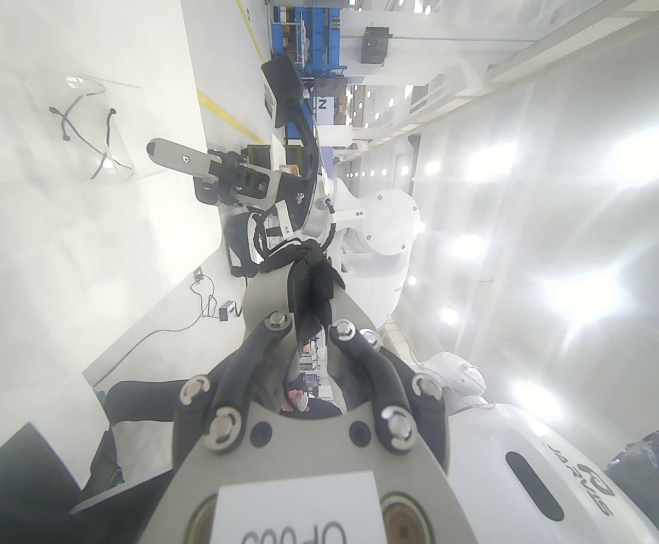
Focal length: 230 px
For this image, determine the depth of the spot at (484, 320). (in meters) 4.185 m.
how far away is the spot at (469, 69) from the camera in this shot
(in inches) 166.4 in.
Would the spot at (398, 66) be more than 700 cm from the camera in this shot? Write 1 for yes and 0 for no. 0
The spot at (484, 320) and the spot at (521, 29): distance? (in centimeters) 487.7 cm.
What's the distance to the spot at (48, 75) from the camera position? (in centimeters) 21.2 cm.
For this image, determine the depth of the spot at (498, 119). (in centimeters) 405.5 cm.
